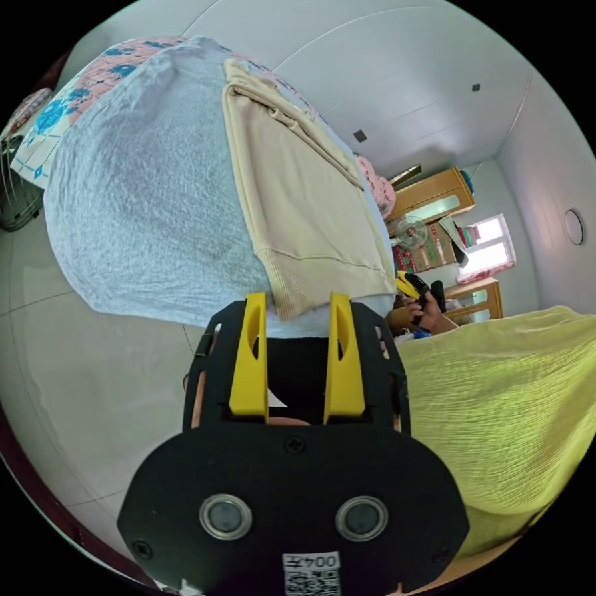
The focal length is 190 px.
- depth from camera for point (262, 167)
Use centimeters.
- Point (262, 167) is at a depth of 26.8 cm.
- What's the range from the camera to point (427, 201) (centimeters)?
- The depth of point (427, 201) is 240.6 cm.
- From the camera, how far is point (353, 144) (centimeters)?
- The camera sees point (353, 144) at a depth of 156.3 cm.
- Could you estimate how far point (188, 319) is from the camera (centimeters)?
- Point (188, 319) lies at roughly 21.6 cm from the camera.
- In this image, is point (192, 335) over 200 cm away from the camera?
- Nope
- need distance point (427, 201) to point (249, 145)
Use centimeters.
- A string stretched from point (427, 201) to point (249, 145) would measure 333.8 cm.
